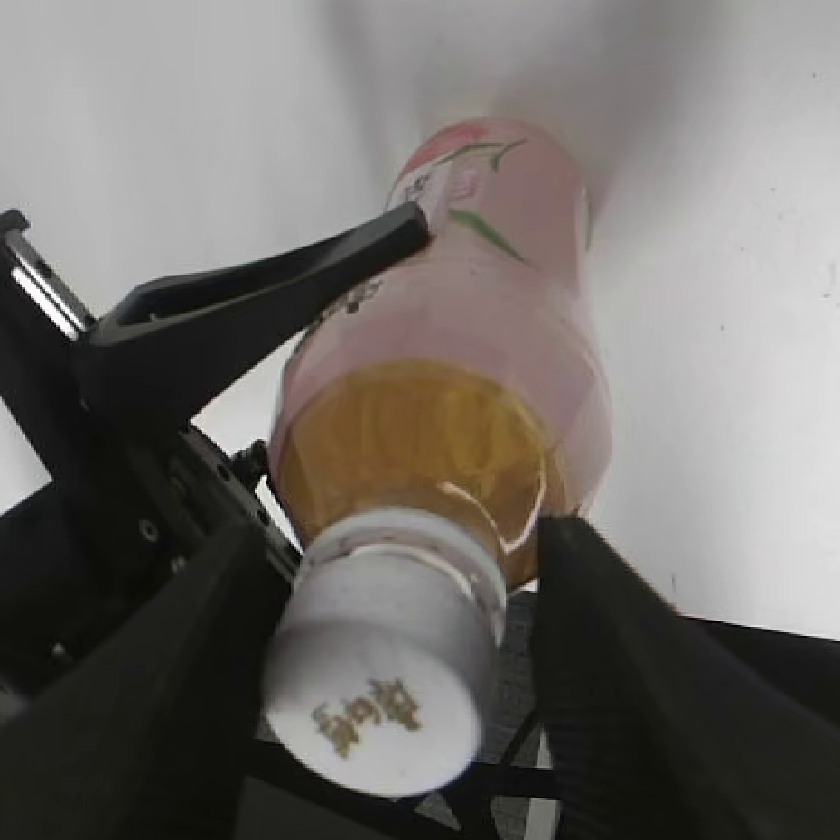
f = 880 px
- How wide does the cap measure?
A: 6cm
B: 3cm
- B
- What is the distance between the camera and the cap?
A: 11cm
B: 18cm
C: 30cm
D: 48cm
- A
